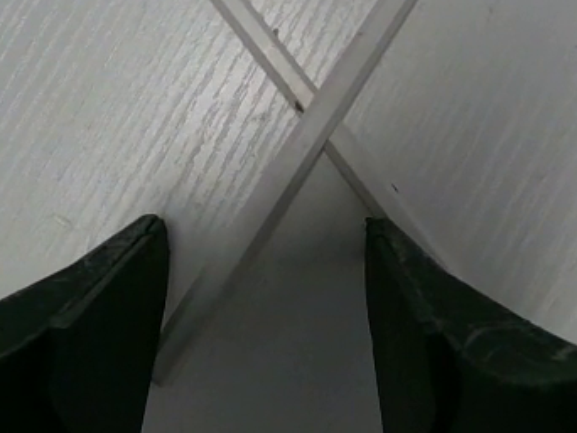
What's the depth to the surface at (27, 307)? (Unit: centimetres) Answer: ~9.4 centimetres
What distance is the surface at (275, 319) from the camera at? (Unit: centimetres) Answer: ~15.4 centimetres
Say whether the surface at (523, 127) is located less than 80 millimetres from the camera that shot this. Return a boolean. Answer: false
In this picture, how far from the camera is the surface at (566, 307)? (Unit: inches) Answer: ~6.0 inches
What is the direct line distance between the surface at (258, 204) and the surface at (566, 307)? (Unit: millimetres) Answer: ~74 millimetres
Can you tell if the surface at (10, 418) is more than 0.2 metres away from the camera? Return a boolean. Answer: false
